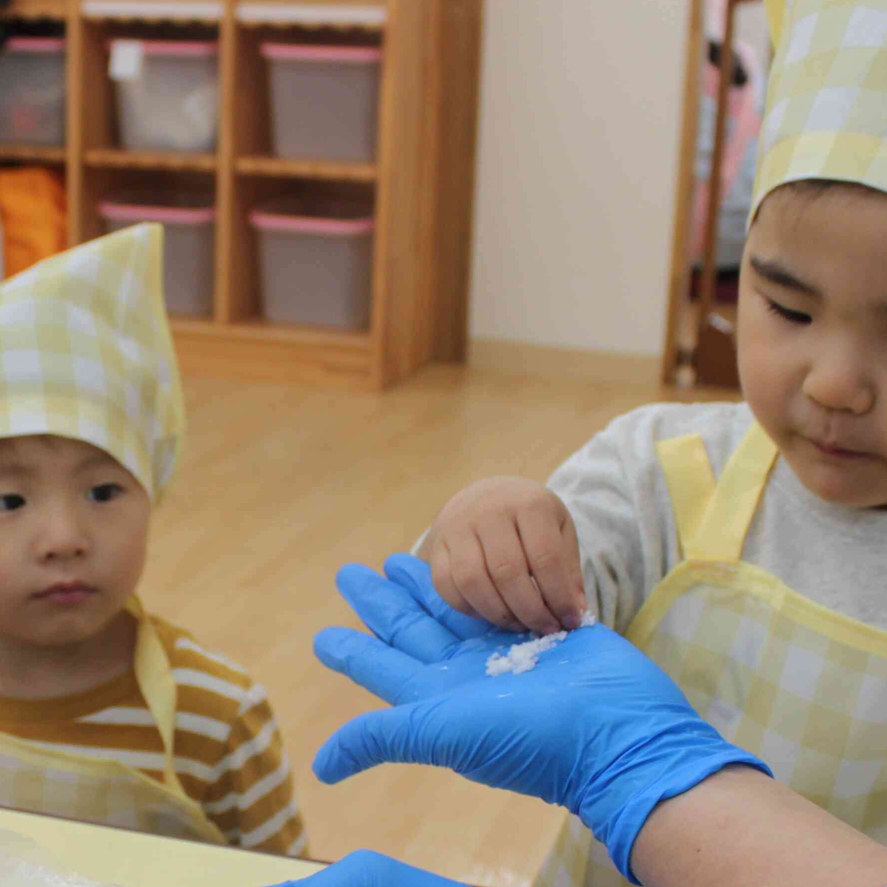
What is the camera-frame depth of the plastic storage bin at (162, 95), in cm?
423.0
